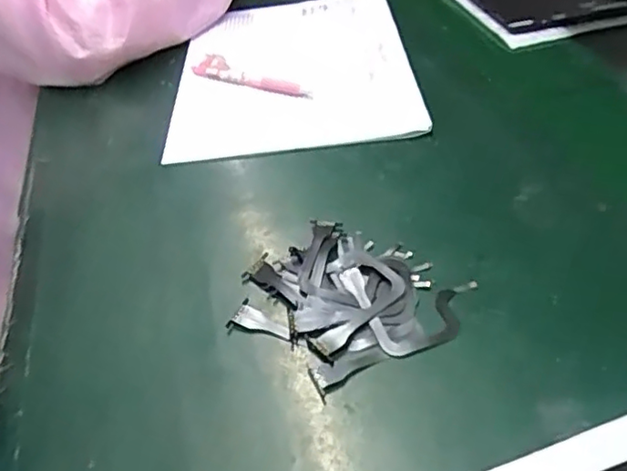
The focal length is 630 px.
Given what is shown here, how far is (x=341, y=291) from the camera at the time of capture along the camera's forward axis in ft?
1.193

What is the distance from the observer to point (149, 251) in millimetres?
411

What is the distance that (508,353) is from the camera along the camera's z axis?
32.8cm

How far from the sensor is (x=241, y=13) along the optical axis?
731 millimetres

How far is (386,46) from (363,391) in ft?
1.306

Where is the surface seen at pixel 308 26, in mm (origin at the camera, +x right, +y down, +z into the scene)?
(-6, -240, 711)

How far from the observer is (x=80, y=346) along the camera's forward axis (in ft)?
1.160

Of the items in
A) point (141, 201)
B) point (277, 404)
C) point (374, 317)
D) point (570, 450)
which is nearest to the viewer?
point (570, 450)

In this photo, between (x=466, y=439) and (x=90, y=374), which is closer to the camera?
(x=466, y=439)

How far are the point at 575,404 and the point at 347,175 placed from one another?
0.234 meters

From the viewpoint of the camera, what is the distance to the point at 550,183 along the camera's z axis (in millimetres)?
429

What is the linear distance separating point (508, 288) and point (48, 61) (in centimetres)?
46.6

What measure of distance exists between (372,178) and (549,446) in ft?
0.787

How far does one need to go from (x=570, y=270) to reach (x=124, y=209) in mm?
301

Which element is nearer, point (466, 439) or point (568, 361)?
point (466, 439)

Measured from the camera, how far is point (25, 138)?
2.418 feet

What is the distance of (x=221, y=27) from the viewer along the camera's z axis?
0.723 m

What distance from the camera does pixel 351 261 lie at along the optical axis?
0.380m

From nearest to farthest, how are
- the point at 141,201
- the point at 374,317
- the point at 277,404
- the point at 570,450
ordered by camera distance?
the point at 570,450 < the point at 277,404 < the point at 374,317 < the point at 141,201

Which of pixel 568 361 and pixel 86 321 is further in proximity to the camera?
pixel 86 321

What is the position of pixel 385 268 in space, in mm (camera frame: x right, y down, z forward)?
(42, 19, 370)

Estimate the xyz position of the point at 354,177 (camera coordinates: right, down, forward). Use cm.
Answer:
(3.1, -4.4, 46.9)

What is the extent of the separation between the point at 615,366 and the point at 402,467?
0.403 ft
